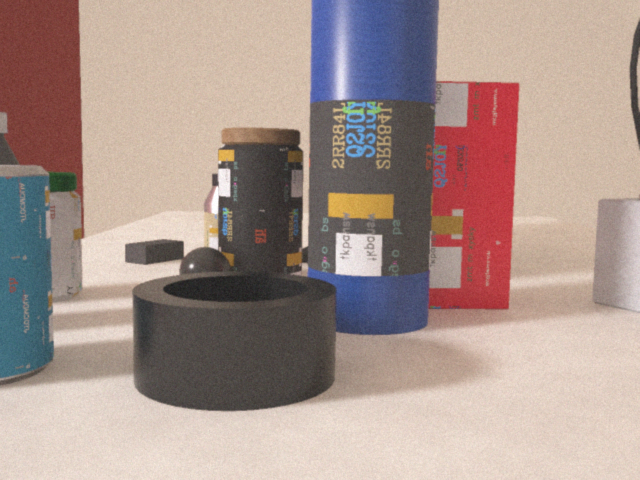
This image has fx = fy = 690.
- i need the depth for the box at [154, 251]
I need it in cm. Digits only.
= 75.8
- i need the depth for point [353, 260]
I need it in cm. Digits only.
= 45.7
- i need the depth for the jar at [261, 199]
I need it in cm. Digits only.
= 61.9
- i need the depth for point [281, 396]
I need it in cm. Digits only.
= 32.4
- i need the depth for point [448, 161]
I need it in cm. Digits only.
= 53.4
